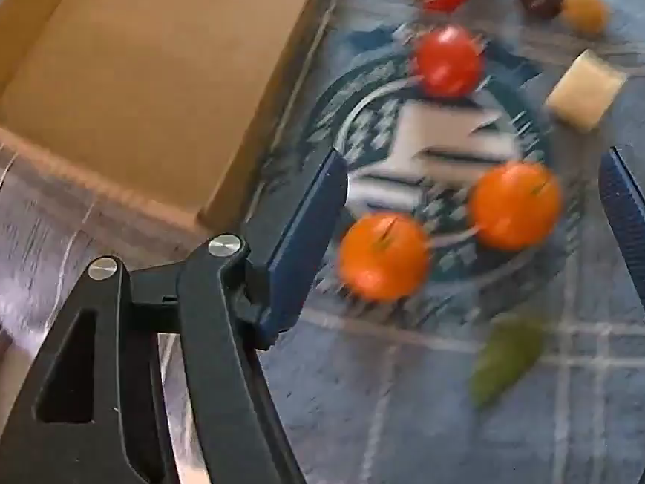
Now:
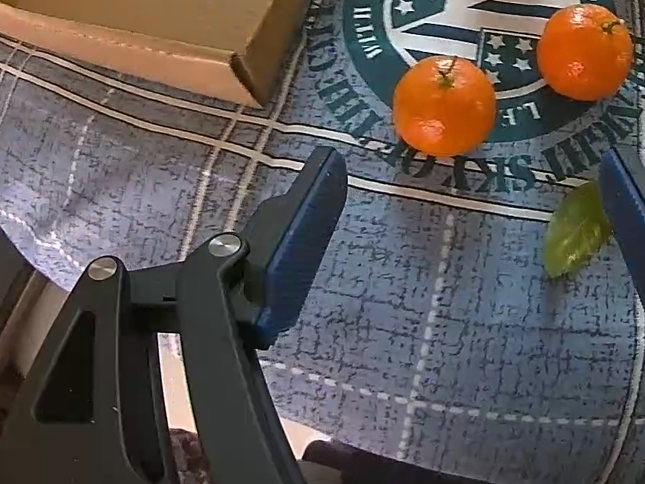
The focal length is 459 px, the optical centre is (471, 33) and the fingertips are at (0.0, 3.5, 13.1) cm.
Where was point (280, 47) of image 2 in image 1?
[241, 190]
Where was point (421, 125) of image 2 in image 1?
[365, 272]
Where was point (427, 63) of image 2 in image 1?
[369, 220]
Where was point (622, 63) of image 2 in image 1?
[551, 214]
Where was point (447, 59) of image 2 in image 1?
[388, 216]
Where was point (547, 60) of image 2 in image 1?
[480, 213]
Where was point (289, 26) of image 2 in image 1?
[248, 170]
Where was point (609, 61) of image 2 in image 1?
[537, 215]
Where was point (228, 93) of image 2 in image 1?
[195, 231]
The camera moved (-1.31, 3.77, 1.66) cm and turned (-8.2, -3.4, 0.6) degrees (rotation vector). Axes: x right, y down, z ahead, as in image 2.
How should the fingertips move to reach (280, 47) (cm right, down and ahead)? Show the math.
In image 1: (241, 190)
Lens distortion: too large to triangulate
Depth: about 16.1 cm
Right of the camera: about -7.1 cm
Down from the camera: about 0.5 cm
Offset = (right, down, depth) - fingertips = (-7.1, 0.5, 16.1) - (0.0, 3.5, 13.1) = (-7.1, -3.0, 3.0) cm
Would the fingertips close on that exact spot? no
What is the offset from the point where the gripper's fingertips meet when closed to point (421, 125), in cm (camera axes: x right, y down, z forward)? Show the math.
In image 1: (365, 272)
Lens distortion: too large to triangulate
Depth: about 14.1 cm
Right of the camera = (x - centre x) * depth / focal length = (421 - 471) * 14.1 / 459 = -1.5 cm
Down from the camera = (y - centre y) * depth / focal length = (125 - 33) * 14.1 / 459 = 2.8 cm
Offset = (right, down, depth) - fingertips = (-1.5, 2.8, 14.1) - (0.0, 3.5, 13.1) = (-1.5, -0.7, 1.0) cm
Would the fingertips close on that exact spot? maybe
